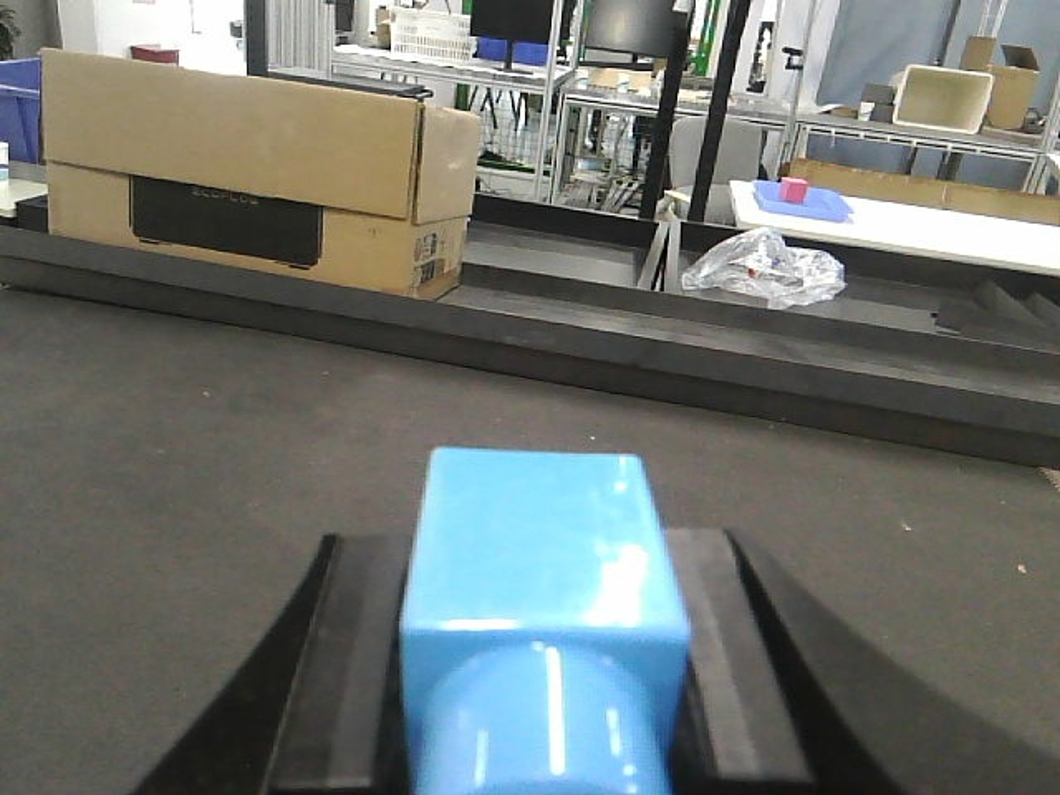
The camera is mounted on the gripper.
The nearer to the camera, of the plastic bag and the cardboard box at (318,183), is the cardboard box.
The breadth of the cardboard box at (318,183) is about 21.2 cm.
